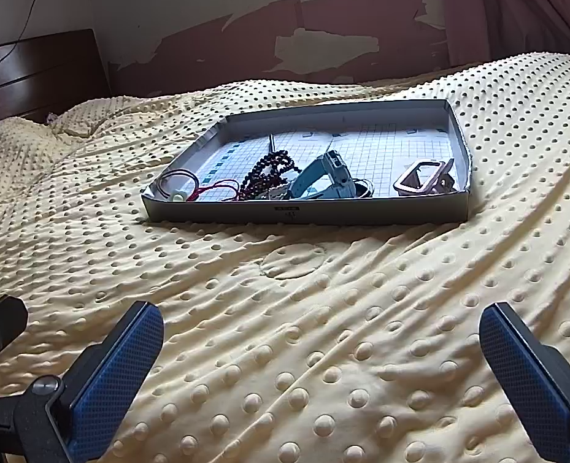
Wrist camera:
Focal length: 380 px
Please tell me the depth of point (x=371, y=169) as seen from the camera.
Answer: 407 mm
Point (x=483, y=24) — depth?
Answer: 898 mm
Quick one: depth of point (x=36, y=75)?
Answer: 1154 mm
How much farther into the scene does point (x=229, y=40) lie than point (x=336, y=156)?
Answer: 938 mm
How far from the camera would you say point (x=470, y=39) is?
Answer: 942 mm
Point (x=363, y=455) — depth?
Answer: 155 mm
